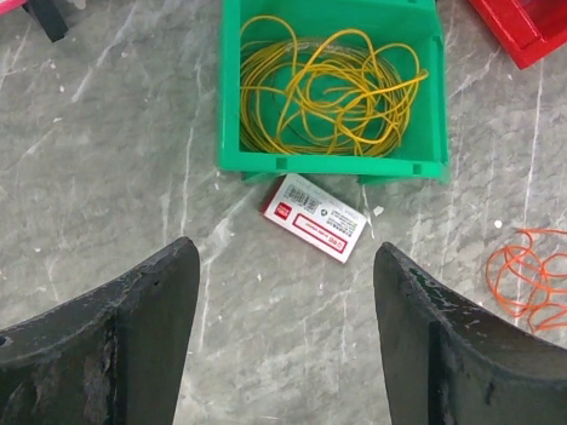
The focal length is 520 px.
| point (245, 109) depth | 36.1 centimetres |
| nearer to lens (point (127, 281) / point (204, 361)) | Point (127, 281) |
| farther item, the small red-and-white box seen at (313, 216) vs point (446, 91) | Point (446, 91) |
| point (286, 326) distance from viewpoint | 37.8 centimetres |
